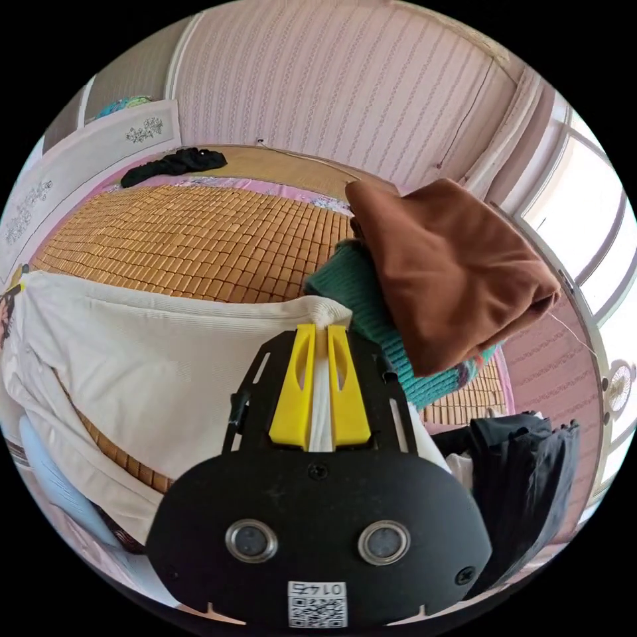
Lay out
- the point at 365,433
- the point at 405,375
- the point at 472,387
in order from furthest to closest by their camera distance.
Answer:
1. the point at 472,387
2. the point at 405,375
3. the point at 365,433

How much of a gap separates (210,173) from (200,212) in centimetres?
41.0

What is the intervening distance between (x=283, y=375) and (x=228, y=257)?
13.15 inches

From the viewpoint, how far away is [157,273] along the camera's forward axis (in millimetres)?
268

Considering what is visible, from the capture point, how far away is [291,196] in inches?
21.39

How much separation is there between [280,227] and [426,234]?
354 mm

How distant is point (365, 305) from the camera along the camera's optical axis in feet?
0.589

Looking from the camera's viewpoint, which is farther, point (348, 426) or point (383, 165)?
point (383, 165)

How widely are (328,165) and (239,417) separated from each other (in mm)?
1358

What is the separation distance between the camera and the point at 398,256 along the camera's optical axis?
0.158 meters

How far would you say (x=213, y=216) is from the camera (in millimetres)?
390

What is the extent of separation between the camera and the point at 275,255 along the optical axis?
1.198ft

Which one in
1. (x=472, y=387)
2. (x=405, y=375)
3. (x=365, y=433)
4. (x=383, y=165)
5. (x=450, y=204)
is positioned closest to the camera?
(x=365, y=433)

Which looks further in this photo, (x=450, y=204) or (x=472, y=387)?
(x=472, y=387)

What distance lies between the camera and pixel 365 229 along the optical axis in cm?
18.9

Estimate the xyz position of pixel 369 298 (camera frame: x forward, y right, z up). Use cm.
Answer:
(18.5, 5.1, 2.8)

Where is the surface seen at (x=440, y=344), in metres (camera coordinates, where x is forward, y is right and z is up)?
(0.113, 0.084, -0.013)

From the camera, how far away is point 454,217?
18.6 centimetres

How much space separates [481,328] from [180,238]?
529mm

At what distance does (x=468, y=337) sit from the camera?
10.9 centimetres

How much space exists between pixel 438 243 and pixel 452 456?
243 mm

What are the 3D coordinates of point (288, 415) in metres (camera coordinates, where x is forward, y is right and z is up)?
(0.065, -0.012, -0.034)

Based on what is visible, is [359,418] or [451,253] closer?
[359,418]
